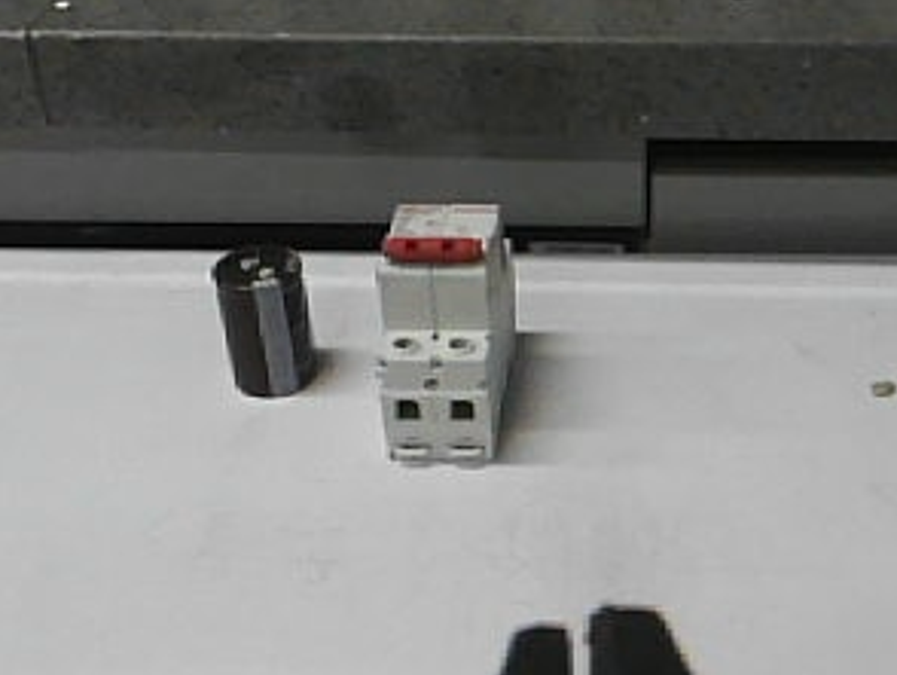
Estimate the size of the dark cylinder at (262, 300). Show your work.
Real size ≈ 5.0 cm
Endpoints: (254, 249), (278, 394)
Size in the image = sqrt((278 - 254)^2 + (394 - 249)^2) = 147 px
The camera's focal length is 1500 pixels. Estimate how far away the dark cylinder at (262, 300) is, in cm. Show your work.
Depth = focal length * real size / size in the image = 1500 * 5.0 / 147 = 51.0 cm
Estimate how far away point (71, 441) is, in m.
0.50
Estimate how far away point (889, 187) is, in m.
0.58
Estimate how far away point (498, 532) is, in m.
0.46
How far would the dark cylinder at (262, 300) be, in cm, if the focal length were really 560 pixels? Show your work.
Depth = focal length * real size / size in the image = 560 * 5.0 / 147 = 19.0 cm
